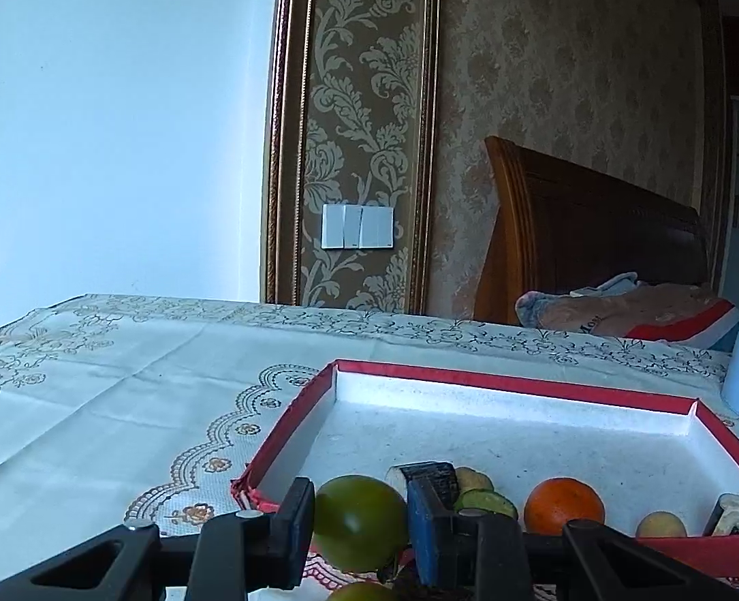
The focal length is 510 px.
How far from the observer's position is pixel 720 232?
8.983 ft

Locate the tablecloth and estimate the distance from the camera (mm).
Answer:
(46, 405), 350 mm

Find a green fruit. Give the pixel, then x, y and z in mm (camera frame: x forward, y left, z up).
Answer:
(359, 530), at (131, 3, -63)

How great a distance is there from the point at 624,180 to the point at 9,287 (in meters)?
2.04

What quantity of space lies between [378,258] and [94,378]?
760 millimetres

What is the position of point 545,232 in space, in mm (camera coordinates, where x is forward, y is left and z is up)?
(1342, -483, 195)

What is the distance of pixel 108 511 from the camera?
238 mm

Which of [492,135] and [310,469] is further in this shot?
[492,135]

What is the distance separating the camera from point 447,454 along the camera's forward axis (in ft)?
1.09

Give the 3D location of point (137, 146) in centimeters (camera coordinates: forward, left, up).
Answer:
(82.4, 41.2, 28.9)

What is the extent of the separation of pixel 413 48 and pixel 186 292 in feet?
2.38

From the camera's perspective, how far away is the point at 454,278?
1.32 m

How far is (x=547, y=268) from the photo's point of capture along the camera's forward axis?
1.34m

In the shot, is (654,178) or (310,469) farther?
(654,178)

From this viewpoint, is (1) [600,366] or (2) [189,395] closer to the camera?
(2) [189,395]

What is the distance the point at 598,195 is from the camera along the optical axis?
1.56 meters

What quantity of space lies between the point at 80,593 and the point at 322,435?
0.959 feet

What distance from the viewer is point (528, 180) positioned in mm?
1316

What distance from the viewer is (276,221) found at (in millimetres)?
939
